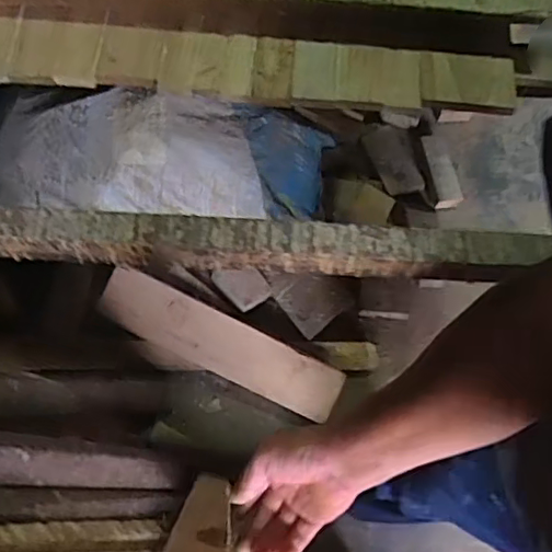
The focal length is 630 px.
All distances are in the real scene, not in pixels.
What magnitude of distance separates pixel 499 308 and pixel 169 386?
1.040 metres

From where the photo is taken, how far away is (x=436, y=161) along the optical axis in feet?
5.014

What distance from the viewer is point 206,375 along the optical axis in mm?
1422

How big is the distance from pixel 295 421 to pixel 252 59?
0.828m

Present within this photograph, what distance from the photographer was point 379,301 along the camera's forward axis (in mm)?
1411

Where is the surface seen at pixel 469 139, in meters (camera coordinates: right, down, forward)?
(0.475, -0.335, 1.532)

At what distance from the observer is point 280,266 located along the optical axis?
87.6cm

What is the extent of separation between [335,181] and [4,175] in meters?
0.732

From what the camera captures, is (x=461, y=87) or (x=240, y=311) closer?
(x=461, y=87)

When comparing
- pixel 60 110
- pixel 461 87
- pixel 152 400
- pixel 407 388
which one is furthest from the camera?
pixel 152 400

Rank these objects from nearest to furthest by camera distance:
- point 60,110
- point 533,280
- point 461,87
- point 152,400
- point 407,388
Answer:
1. point 533,280
2. point 407,388
3. point 461,87
4. point 60,110
5. point 152,400

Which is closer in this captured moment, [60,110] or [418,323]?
[60,110]

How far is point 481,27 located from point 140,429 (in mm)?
1010

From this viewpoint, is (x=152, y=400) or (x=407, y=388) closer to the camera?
(x=407, y=388)

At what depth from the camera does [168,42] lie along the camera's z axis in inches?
33.84

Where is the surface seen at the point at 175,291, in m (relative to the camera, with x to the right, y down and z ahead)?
(-0.215, 0.033, 1.360)

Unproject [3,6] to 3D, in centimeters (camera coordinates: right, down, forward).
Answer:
(-39.2, -38.9, 88.5)

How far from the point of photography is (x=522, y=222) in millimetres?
1516

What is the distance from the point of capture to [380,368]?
1.448m

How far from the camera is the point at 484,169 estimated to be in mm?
1537

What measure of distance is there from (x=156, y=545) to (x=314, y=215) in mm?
750

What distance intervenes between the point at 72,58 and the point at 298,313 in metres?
0.742

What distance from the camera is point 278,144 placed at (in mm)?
1331
